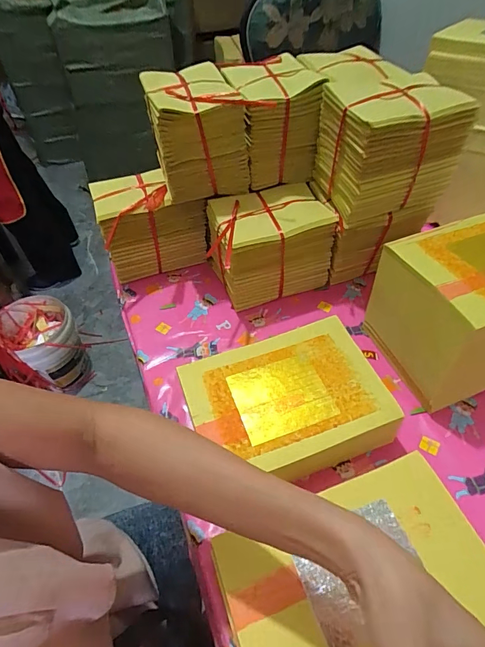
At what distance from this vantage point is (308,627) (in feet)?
1.017

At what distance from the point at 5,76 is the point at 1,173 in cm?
128.2

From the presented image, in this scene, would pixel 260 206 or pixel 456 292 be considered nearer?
pixel 456 292

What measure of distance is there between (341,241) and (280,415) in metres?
0.281

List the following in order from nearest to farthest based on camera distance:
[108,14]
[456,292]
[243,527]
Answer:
[243,527] < [456,292] < [108,14]

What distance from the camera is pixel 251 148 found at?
0.543m

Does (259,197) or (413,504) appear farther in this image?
(259,197)

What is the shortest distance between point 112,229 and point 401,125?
41.5cm

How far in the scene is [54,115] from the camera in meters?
2.204

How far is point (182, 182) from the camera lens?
1.827 ft

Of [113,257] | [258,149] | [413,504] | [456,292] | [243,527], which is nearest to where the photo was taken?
[243,527]

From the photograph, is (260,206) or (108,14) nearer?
(260,206)

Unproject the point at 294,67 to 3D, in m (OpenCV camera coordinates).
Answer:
(0.076, -0.371, 0.552)

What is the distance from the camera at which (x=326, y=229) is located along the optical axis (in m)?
0.542

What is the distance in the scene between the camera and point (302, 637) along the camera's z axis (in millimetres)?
306

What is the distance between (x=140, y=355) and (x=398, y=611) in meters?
0.436

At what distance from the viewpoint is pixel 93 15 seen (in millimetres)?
1603

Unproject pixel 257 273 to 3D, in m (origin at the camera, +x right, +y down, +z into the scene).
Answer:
(0.022, -0.074, 0.565)

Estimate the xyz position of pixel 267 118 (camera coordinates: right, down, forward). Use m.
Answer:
(0.034, -0.278, 0.515)

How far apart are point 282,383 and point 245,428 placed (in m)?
0.072

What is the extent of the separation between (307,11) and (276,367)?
3.507ft

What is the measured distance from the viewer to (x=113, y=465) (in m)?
0.299

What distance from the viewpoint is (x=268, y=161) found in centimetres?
56.4
